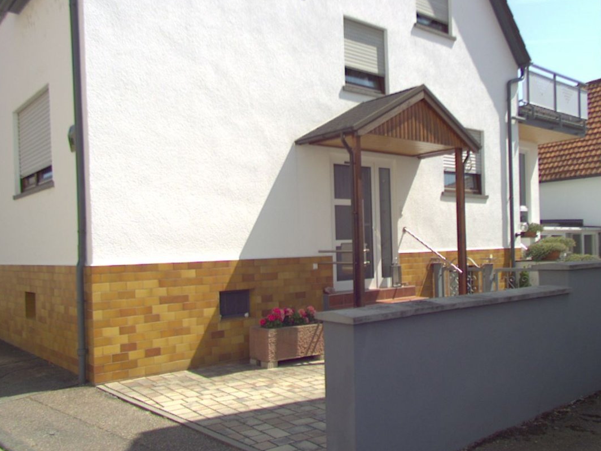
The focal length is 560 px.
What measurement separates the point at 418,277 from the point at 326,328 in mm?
2787

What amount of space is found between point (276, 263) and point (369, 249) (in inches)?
51.2

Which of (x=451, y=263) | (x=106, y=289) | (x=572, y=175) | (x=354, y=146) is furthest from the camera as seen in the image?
(x=572, y=175)

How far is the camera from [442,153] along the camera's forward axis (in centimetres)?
964

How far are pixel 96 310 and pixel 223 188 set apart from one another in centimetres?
218

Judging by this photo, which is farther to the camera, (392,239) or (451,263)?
(451,263)

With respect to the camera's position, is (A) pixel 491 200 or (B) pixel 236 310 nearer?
(B) pixel 236 310

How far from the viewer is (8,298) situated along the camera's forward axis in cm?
927

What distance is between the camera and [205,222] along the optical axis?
715cm

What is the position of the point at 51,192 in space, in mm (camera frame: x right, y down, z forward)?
(-3270, -420, 7441)

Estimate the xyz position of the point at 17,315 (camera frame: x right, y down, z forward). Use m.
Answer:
(-4.40, 1.37, 8.76)

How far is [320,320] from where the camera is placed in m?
7.60

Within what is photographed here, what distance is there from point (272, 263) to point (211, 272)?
96cm

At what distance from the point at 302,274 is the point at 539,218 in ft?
30.0

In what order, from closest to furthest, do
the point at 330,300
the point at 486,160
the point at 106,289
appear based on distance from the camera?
the point at 106,289 < the point at 330,300 < the point at 486,160

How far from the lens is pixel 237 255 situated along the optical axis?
740cm

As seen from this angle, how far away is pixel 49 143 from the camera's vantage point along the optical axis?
25.5ft

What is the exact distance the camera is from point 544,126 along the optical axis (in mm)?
12794

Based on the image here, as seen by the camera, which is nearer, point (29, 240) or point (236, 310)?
point (236, 310)

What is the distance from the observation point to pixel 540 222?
14670mm

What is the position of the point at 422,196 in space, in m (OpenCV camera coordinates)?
(2.14, -0.50, 9.84)

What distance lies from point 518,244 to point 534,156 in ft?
12.5

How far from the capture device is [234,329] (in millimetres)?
7327
